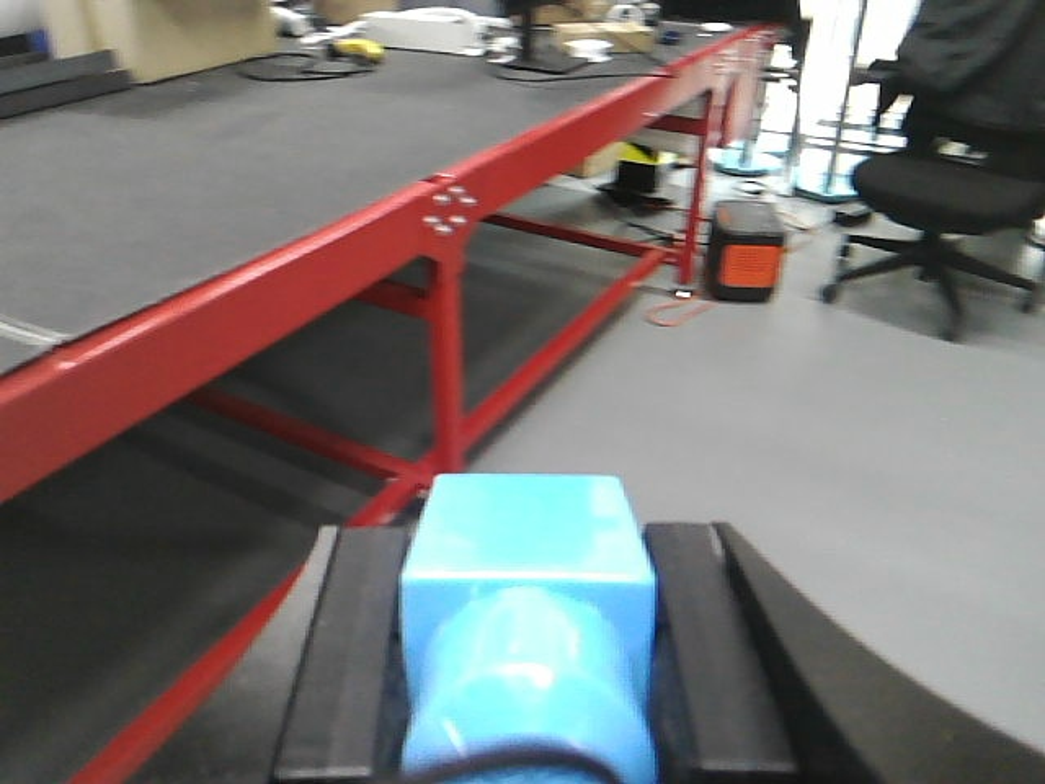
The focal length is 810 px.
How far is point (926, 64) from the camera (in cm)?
252.6
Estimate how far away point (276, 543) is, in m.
1.67
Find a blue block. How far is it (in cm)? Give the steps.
Pixel: (523, 549)
Edge pixels: (400, 628), (653, 628)
Size in the image = 653 - 400 = 253 px
Physical size ≈ 3.1 cm
Distance from the camera = focal length · physical size / size in the image = 810 · 3.1 / 253 = 9.9 cm
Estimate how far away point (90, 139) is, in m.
1.47
